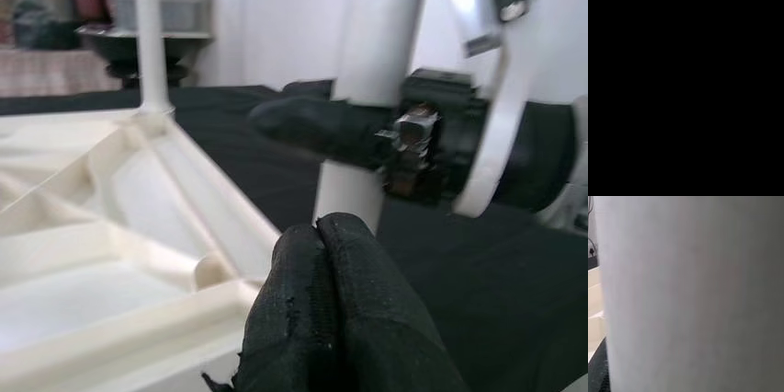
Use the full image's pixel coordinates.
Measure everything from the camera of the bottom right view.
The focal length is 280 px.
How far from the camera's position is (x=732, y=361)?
5.0 cm

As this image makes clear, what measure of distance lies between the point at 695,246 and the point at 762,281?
0.011m

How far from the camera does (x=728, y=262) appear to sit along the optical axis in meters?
0.043

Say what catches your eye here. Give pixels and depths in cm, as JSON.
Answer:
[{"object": "leg", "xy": [734, 291], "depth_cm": 4.4}]

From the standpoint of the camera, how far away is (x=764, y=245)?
42 mm

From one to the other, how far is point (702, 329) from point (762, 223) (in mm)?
19

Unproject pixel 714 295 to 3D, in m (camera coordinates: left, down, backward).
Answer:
(-0.004, 0.000, -0.045)

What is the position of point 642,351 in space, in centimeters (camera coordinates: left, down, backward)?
(0.8, 1.1, -5.3)

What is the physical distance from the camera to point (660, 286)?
0.152ft

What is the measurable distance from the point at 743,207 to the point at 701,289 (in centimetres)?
1.3

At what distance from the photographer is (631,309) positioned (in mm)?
51

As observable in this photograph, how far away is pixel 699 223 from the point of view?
0.041 meters

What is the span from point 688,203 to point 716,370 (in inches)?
1.12

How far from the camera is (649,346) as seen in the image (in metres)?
0.052

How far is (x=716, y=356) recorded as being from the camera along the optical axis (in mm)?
49
